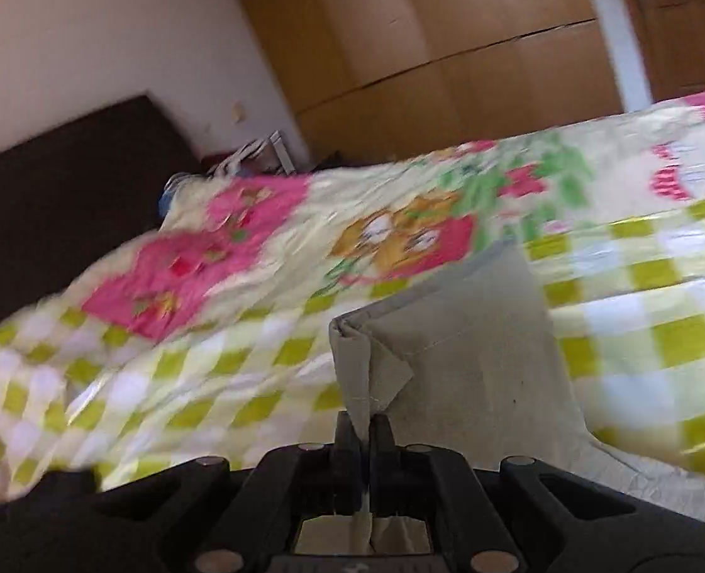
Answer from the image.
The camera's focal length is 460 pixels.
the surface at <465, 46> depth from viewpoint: 199.6 cm
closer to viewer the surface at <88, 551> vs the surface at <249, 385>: The surface at <88, 551>
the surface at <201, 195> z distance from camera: 139.5 cm
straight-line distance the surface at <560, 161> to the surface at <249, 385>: 67.6 cm
